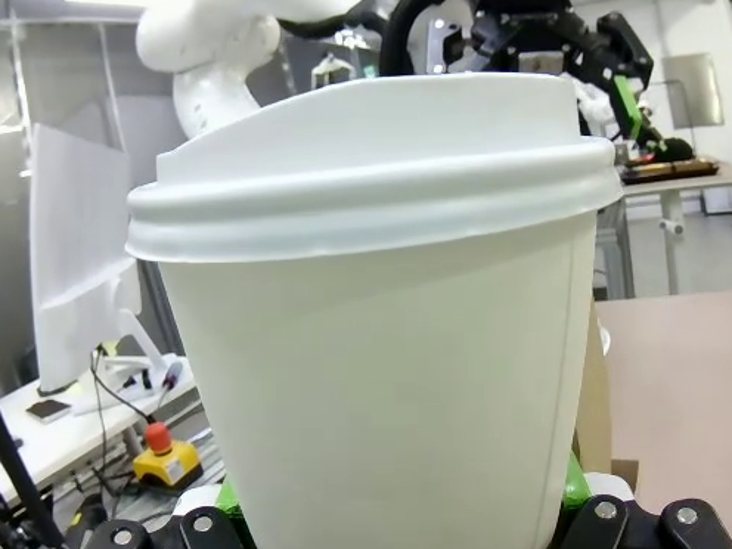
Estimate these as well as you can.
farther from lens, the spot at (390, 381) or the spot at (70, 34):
The spot at (70, 34).
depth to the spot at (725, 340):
0.48 metres.
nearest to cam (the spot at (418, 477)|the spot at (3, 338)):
The spot at (418, 477).
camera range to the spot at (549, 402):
0.08 metres.
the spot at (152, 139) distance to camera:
3.40 metres.
